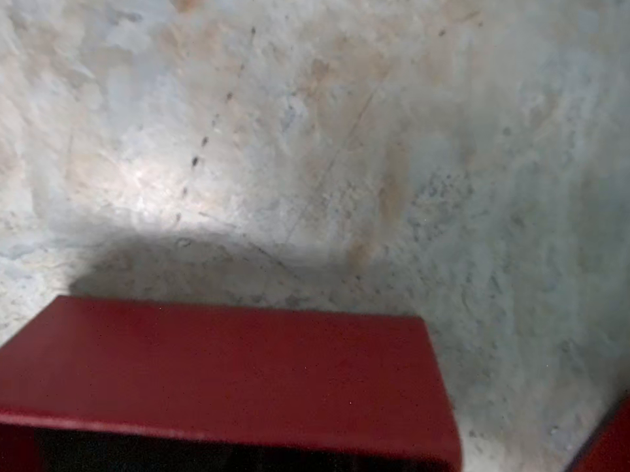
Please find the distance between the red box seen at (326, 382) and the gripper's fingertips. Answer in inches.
~1.1 inches

